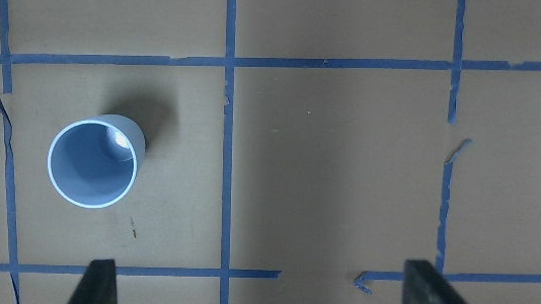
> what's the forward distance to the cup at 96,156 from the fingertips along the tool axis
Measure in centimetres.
34.0 centimetres
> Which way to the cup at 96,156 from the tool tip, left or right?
left
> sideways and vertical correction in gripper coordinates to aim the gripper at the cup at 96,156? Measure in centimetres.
left 14.7 centimetres, down 3.8 centimetres
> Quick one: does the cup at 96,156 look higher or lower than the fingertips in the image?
higher
